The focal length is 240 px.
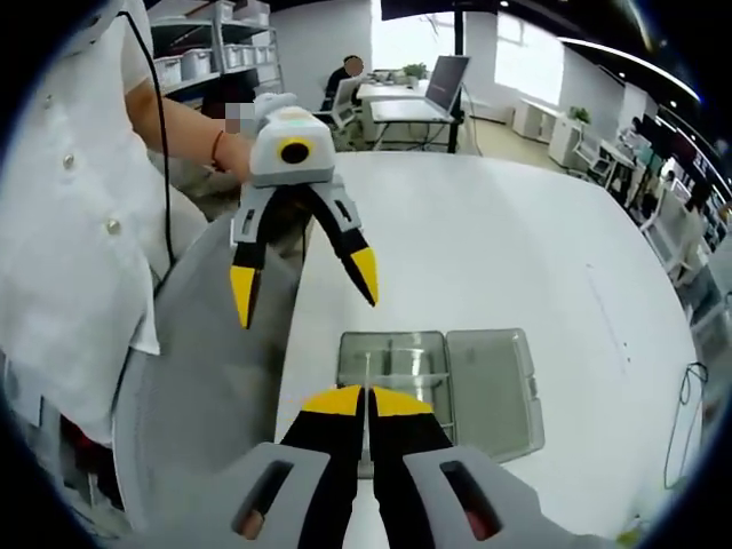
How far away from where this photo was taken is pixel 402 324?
31.9 centimetres

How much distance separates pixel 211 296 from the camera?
0.245m

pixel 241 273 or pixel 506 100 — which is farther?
pixel 506 100

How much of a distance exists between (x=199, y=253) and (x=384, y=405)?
0.265 meters

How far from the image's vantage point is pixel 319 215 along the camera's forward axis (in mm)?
227

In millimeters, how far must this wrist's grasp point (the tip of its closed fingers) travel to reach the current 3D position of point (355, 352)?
143

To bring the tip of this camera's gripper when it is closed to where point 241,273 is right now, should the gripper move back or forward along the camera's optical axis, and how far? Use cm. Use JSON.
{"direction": "forward", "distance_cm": 4.5}

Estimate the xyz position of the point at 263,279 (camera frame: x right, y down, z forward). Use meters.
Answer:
(-0.145, -0.001, 0.319)

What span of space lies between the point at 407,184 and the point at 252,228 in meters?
0.448

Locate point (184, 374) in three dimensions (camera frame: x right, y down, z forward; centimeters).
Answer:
(-19.5, 10.1, 19.0)

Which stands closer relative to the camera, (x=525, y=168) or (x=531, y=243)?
(x=531, y=243)

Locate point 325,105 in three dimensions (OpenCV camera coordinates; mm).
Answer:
(-444, -1854, 2062)

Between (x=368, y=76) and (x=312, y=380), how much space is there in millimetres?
3858

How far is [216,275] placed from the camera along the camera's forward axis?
0.836 feet

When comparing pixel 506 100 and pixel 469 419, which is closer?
pixel 469 419

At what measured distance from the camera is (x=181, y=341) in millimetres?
199

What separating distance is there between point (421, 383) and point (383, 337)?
74 millimetres

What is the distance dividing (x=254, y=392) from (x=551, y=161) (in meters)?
4.195

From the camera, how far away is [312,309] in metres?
0.340

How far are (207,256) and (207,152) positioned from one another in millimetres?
138

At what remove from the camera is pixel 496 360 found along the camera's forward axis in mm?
250

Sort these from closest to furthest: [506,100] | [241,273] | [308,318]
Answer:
1. [241,273]
2. [308,318]
3. [506,100]

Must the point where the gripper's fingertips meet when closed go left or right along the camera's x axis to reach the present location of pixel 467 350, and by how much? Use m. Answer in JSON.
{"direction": "right", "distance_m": 0.114}

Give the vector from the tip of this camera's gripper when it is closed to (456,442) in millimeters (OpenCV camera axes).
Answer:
(86, 100, 66)

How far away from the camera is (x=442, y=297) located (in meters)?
0.342

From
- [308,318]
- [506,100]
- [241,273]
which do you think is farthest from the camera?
[506,100]

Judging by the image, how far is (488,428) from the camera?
202mm
